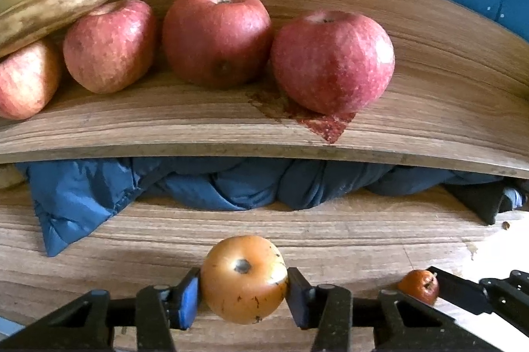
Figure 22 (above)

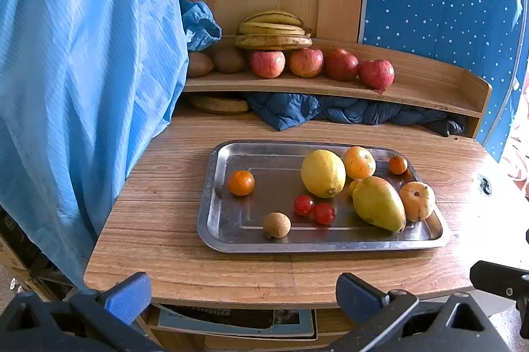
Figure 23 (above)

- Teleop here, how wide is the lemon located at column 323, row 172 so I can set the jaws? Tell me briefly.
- The lemon located at column 323, row 172 measures 5.5 cm across.
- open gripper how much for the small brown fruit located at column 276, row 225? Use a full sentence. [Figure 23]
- The physical width of the small brown fruit located at column 276, row 225 comes out to 2.9 cm.
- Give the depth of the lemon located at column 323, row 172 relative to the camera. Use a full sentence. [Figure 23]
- The z-distance from the camera to the lemon located at column 323, row 172 is 32.8 cm.
